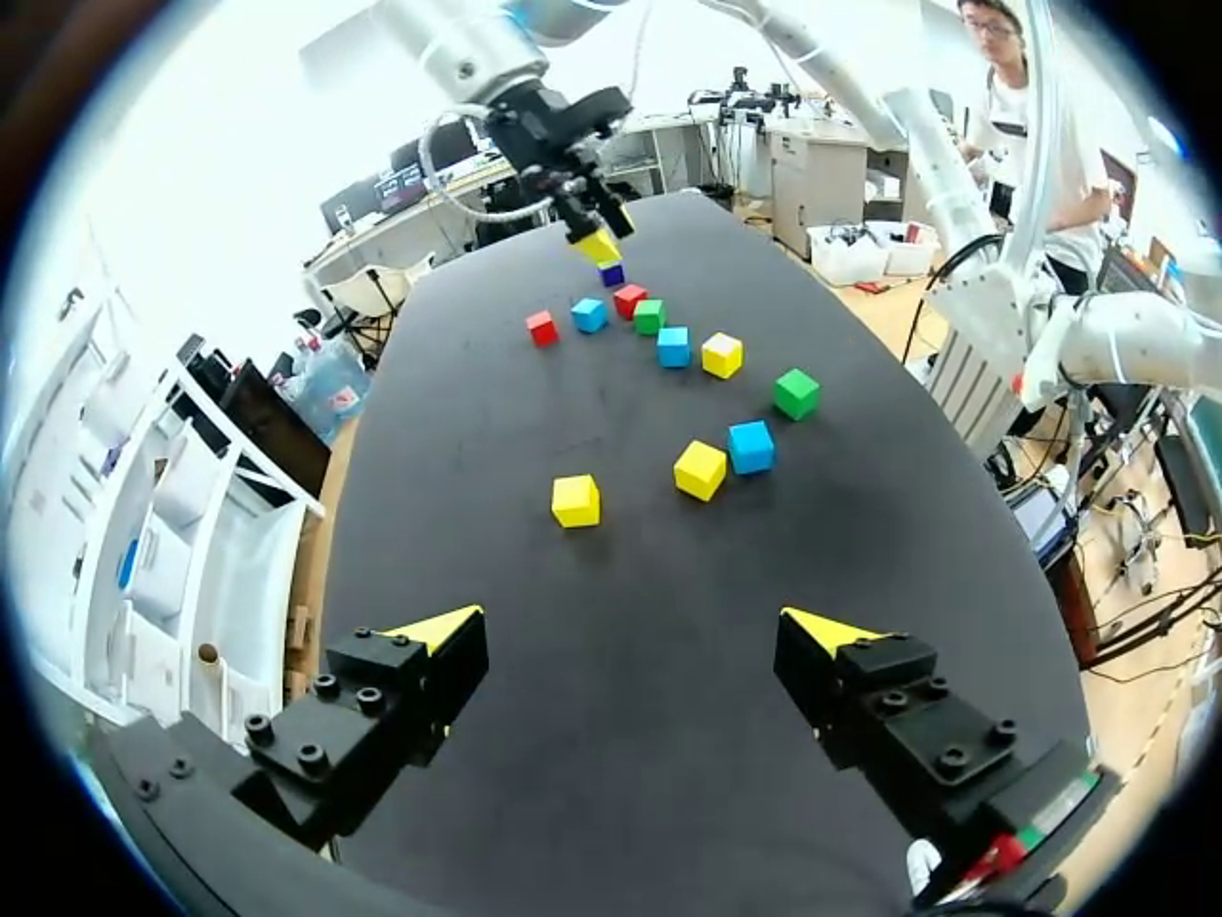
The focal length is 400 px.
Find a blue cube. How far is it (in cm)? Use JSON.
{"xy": [753, 453], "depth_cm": 30.6}
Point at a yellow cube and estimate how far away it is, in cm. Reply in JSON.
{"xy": [701, 463], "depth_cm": 30.6}
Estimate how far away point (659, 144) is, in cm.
223.1
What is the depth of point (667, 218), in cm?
67.8
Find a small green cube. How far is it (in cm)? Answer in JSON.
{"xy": [652, 314], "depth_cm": 43.5}
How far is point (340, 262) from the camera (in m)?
2.438
